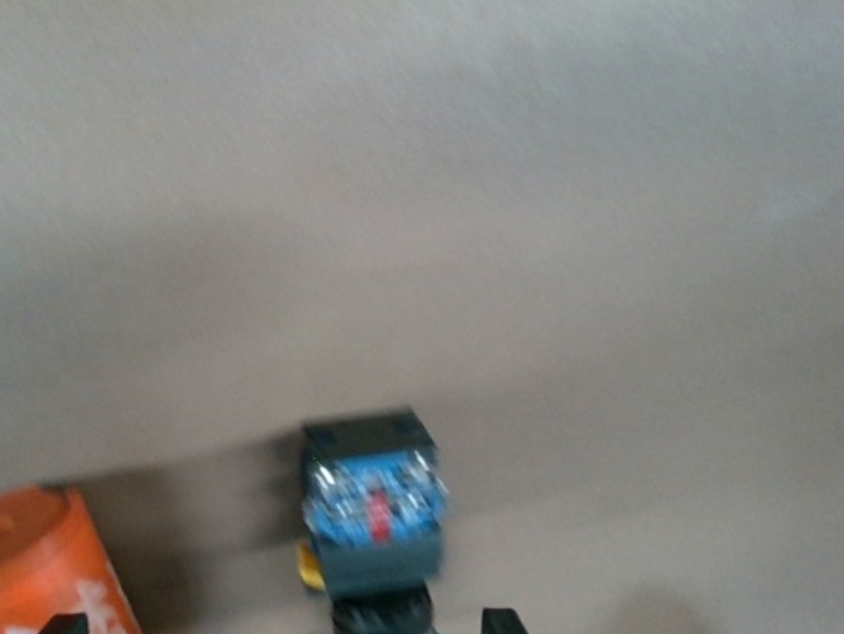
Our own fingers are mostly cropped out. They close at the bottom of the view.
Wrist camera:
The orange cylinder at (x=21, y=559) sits 66 millimetres from the gripper's fingertips.
